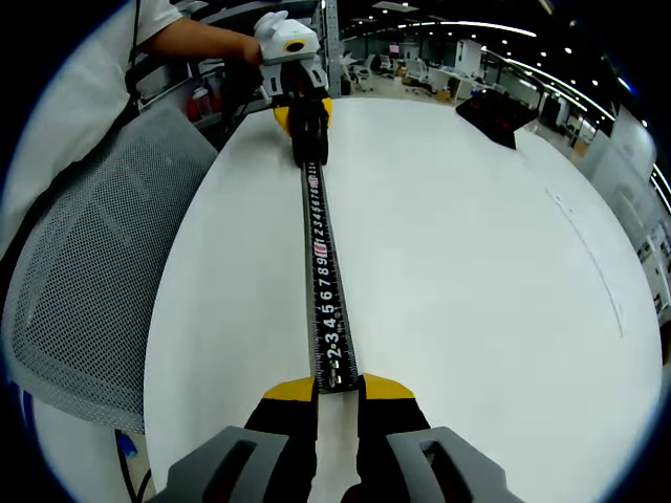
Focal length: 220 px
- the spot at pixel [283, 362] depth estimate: 5.2 inches
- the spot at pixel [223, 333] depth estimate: 5.7 inches
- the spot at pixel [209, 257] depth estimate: 7.2 inches
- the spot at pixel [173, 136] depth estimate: 9.3 inches
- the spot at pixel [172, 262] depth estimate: 7.2 inches
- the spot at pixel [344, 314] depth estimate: 5.7 inches
